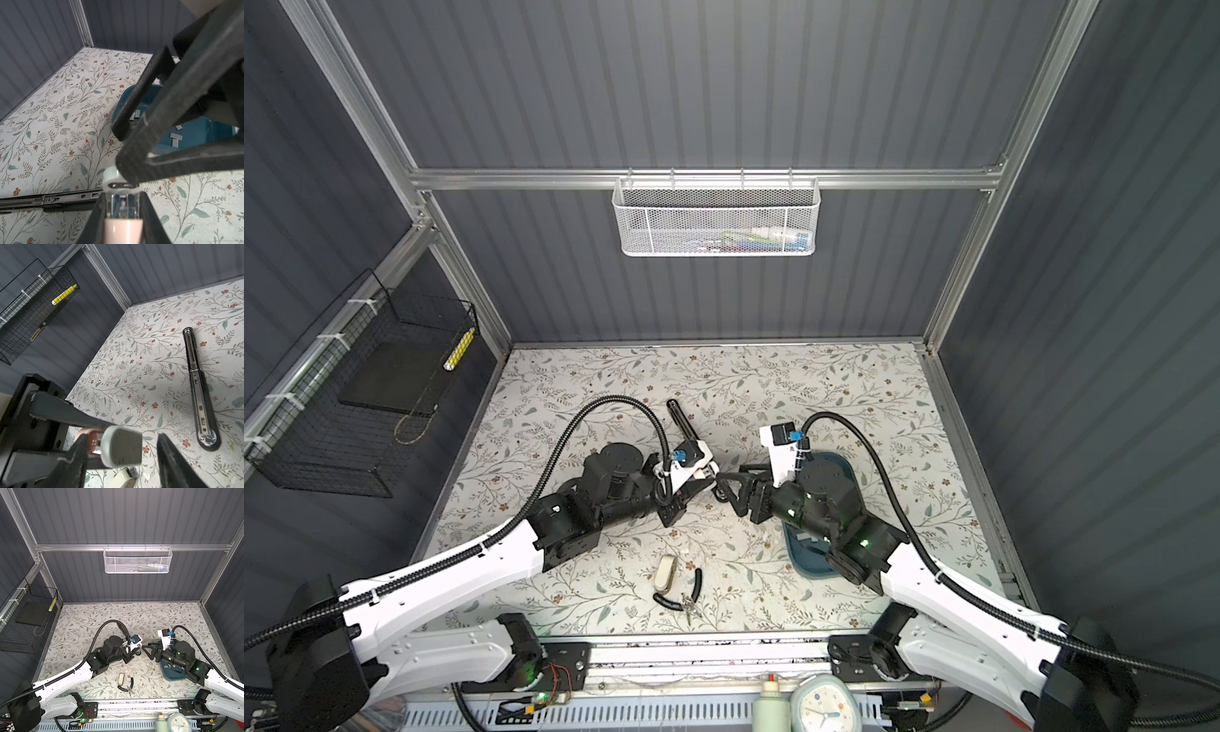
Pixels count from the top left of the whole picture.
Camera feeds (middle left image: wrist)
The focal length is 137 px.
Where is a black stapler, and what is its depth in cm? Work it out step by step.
Position in the image: (199, 387)
Endpoints: (182, 331), (211, 451)
Size in the image = sqrt((211 - 182)^2 + (451 - 331)^2) = 123 px
True size: about 27.9 cm
Distance = focal length * true size / size in the image = 137 * 27.9 / 123 = 31.1 cm
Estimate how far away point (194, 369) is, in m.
0.312
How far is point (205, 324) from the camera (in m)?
0.400
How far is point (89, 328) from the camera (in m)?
0.748
